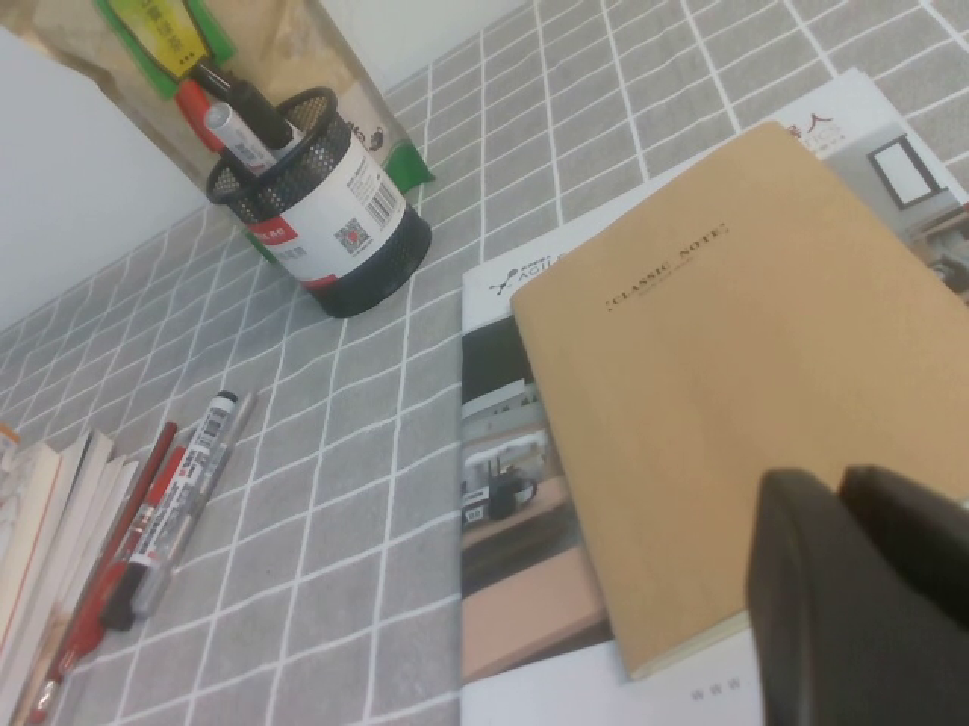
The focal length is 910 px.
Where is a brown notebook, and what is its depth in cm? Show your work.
Position in the image: (712, 348)
Opposite edges: (564, 468), (934, 274)
Apparent size = sqrt((934 - 564)^2 + (468 - 274)^2) = 418 px
Actual size: about 14.1 cm
Depth = focal length * actual size / apparent size = 910 * 14.1 / 418 = 30.7 cm
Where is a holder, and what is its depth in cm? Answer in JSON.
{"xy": [327, 212], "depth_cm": 47.9}
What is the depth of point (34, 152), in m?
0.757
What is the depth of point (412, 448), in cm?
41.9
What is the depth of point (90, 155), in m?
0.765
